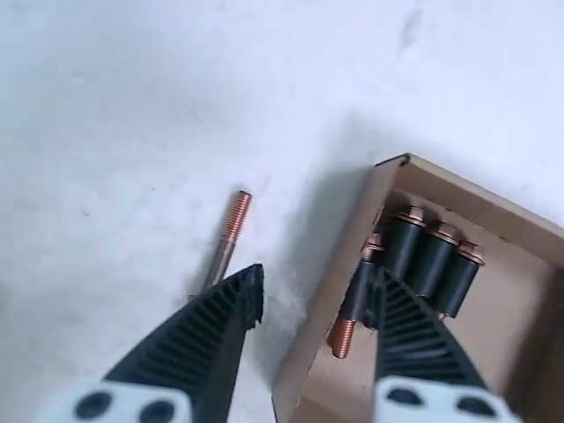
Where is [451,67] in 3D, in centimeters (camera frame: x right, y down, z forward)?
(9.5, -8.5, 23.6)

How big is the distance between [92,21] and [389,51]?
16.6cm

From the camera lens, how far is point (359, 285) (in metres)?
0.22

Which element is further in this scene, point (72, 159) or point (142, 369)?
point (72, 159)

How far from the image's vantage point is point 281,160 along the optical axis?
228 mm

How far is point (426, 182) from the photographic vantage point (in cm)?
20.4

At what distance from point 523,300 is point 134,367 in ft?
0.79

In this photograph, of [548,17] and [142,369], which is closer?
[142,369]

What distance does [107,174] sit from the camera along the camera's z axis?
218 millimetres

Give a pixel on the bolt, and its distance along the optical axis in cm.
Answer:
(227, 242), 21.7 cm

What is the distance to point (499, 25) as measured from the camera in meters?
0.24

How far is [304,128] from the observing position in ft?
0.75

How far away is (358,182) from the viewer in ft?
0.76

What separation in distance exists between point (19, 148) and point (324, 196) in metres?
0.17

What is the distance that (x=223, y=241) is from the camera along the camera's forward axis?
0.22m

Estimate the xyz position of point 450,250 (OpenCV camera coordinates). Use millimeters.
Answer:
(89, 22, 223)

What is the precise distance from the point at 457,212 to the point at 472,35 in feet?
0.35
